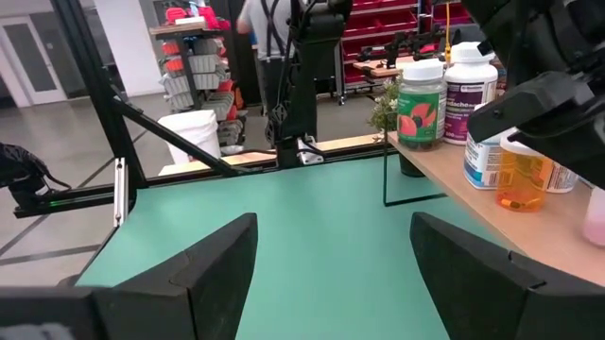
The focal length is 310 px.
Query: Which way and how far, horizontally and vertically, to line the fingers up with the white cap at <425, 70>? Report lengths in inches. Count right and down as positive.
Result: [+5.7, -1.5]
Query: I'd like the distance from the camera to the white cap at <425, 70>. Report lengths in inches.
Result: 15.4
